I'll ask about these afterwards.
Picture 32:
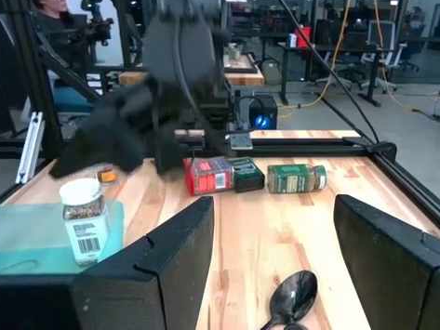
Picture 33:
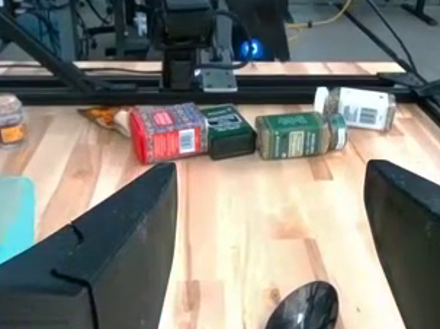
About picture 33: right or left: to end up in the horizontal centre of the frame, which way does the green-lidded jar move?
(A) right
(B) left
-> B
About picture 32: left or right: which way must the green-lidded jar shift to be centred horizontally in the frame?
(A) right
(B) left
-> B
